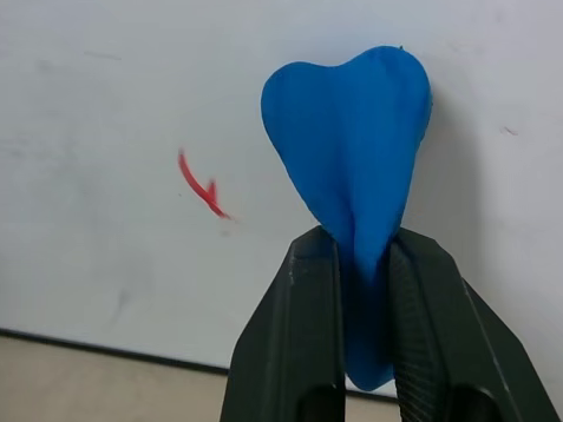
> In this picture, how far from the camera is the spot at (377,354)?
Looks like 0.088 metres.
> Estimate the camera's range to the spot at (107,164).
Roughly 0.140 metres.
> Not the pixel distance, the real one: how far is the spot at (92,13) from the spot at (521,99)?
0.107 metres
> Looking at this photo, what's the depth of the spot at (92,13)?
Its depth is about 0.115 metres.
> How distant is the spot at (377,354) from the spot at (107,164)?
Best guess: 0.096 metres.
> which is deeper the spot at (182,229) or the spot at (521,99)
I think the spot at (182,229).
